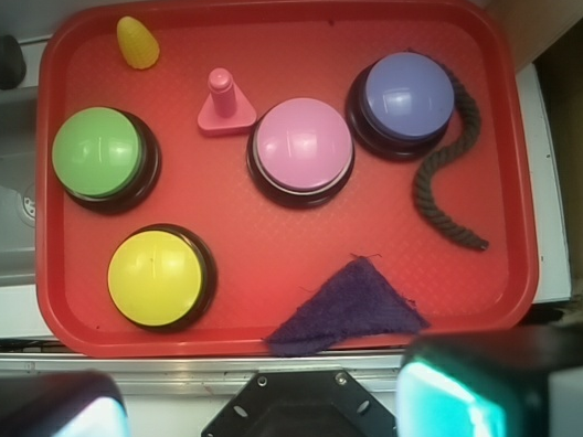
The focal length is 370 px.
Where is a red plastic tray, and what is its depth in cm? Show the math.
Position in the image: (292, 45)
Edge pixels: (37, 180), (527, 165)
Size in the image = √((527 - 37)² + (180 - 165)²) = 490 px
Physical size ≈ 40.3 cm
Distance from the camera = focal length · physical size / size in the image = 370 · 40.3 / 490 = 30.4 cm
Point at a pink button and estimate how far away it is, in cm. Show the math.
Position in the image: (301, 139)
Edge pixels: (257, 156), (349, 133)
Size in the image = √((349 - 257)² + (156 - 133)²) = 95 px
Physical size ≈ 7.2 cm
Distance from the camera = focal length · physical size / size in the image = 370 · 7.2 / 95 = 28.0 cm
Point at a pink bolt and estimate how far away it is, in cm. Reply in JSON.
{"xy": [221, 84], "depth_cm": 24.9}
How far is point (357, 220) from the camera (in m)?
0.295
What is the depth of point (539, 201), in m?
0.305
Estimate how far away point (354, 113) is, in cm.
28.8
